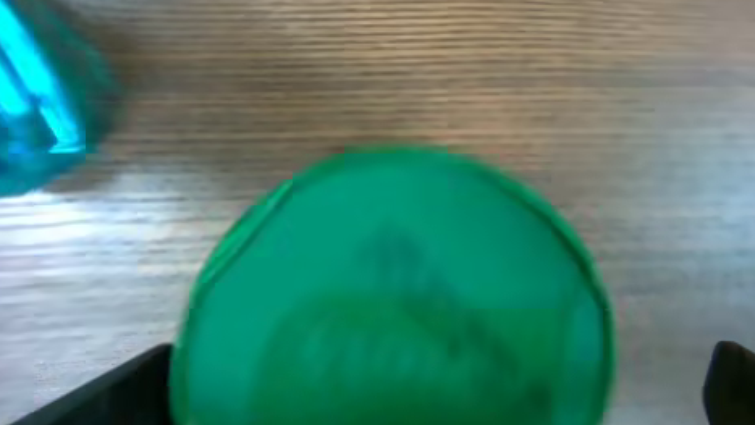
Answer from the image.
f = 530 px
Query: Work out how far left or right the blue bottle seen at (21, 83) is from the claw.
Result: left by 10.1 cm
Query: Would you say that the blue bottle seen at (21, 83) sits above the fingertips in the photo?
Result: yes
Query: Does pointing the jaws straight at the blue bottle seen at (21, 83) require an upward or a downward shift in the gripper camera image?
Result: up
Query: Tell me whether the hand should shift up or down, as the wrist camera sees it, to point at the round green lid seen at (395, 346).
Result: up
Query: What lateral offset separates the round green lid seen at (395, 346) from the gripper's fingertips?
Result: left by 0.7 cm
